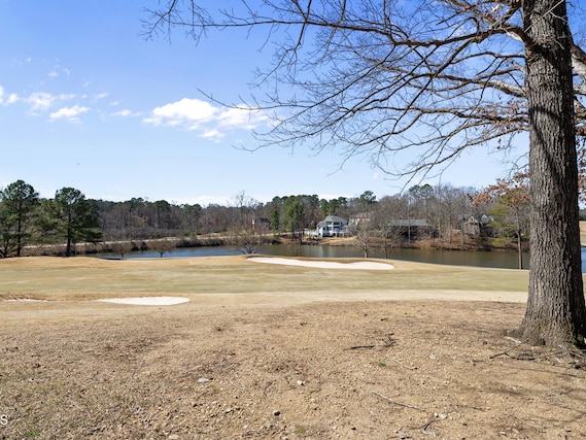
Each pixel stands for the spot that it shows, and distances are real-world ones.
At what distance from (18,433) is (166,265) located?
18.9 m

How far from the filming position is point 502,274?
16612 mm

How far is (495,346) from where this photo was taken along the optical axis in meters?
3.87

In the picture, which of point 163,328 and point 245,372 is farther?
point 163,328

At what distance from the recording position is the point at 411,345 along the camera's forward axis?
3.93 meters

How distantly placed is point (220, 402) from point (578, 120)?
8263 millimetres

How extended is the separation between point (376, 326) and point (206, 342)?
7.27ft

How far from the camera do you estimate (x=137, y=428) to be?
2.33 meters

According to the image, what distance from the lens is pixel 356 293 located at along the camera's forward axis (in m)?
11.8

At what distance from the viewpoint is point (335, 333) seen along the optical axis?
4.52 m

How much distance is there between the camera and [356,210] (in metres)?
79.6

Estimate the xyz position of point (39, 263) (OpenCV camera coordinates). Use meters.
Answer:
(-14.21, 2.44, 21.18)

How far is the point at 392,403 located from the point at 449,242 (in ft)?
172

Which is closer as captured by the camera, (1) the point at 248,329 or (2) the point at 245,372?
(2) the point at 245,372

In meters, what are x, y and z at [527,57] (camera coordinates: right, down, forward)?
(2.67, -1.85, 4.13)

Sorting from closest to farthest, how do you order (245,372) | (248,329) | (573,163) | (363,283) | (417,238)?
(245,372) → (573,163) → (248,329) → (363,283) → (417,238)

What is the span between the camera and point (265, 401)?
269cm

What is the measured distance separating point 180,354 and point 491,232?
53.8 metres

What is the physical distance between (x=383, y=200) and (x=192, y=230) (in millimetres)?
37695

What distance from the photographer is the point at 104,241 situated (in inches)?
2001

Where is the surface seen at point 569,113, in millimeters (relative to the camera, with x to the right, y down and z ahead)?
(3039, -1166, 3978)

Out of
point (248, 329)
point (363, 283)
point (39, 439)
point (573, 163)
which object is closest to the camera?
point (39, 439)

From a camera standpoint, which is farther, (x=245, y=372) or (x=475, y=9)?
(x=475, y=9)
